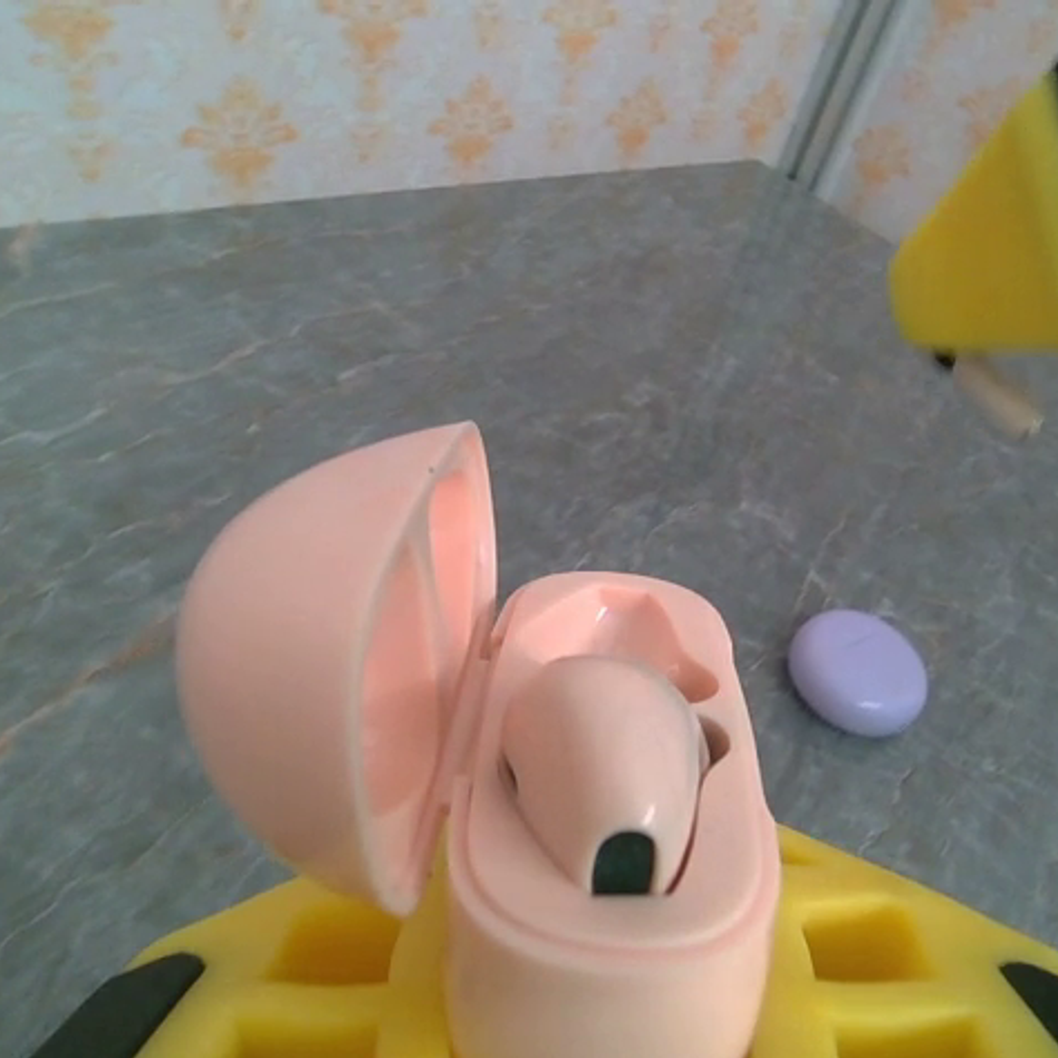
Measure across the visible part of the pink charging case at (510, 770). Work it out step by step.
Real size ≈ 3.8 cm
Opposite edges: (366, 899), (702, 601)
Size in pixels = √((702 - 366)² + (899 - 601)²) = 449 px
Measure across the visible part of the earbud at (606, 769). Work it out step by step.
Real size ≈ 1.5 cm
Opposite edges: (606, 657), (606, 893)
Size in pixels = 893 - 657 = 236 px
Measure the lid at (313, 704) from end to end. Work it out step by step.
Real size ≈ 3.1 cm
Opposite edges: (277, 851), (377, 446)
Size in pixels = √((377 - 277)² + (851 - 446)²) = 417 px
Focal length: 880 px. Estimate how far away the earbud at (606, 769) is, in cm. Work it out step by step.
Depth = focal length × real size / size in pixels = 880 × 1.5 / 236 = 5.6 cm
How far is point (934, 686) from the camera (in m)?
0.335
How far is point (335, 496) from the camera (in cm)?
6.5
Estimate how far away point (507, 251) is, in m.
0.498
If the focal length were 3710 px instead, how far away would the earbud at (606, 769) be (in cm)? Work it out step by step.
Depth = focal length × real size / size in pixels = 3710 × 1.5 / 236 = 23.6 cm
